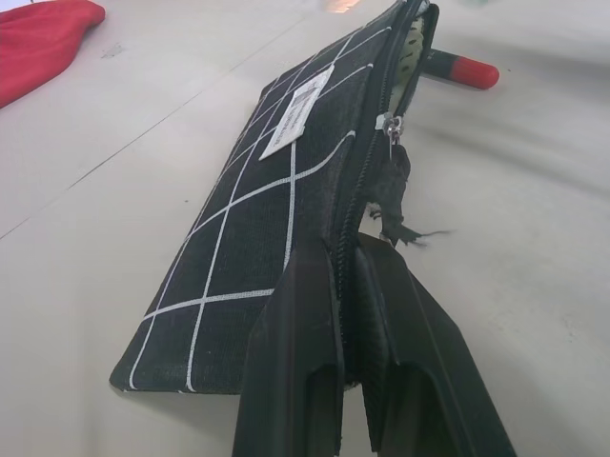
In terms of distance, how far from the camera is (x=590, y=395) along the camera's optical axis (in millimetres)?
132

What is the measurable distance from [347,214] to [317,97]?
0.304 feet

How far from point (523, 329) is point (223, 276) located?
121mm

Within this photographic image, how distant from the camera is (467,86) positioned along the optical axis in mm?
281

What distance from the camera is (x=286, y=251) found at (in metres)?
0.11

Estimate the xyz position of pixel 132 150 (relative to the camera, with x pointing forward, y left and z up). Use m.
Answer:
(0.268, 0.125, 0.057)

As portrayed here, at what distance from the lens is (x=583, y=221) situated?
184 millimetres

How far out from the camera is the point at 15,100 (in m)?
0.35

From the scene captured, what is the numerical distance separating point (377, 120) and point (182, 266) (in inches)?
4.22

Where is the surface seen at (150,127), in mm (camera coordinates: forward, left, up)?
(288, 120, 80)

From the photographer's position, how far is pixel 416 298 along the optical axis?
68mm

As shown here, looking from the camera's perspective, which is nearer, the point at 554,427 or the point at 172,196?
the point at 554,427

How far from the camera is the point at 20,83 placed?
1.088ft

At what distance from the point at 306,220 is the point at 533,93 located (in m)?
0.24

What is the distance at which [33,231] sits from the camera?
22.1cm

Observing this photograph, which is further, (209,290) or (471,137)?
(471,137)

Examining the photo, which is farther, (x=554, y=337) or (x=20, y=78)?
(x=20, y=78)

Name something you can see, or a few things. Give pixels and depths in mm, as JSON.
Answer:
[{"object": "table", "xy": [114, 190], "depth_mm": 239}, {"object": "red marker", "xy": [461, 69], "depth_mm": 275}, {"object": "grid pouch", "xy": [276, 220], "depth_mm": 129}]
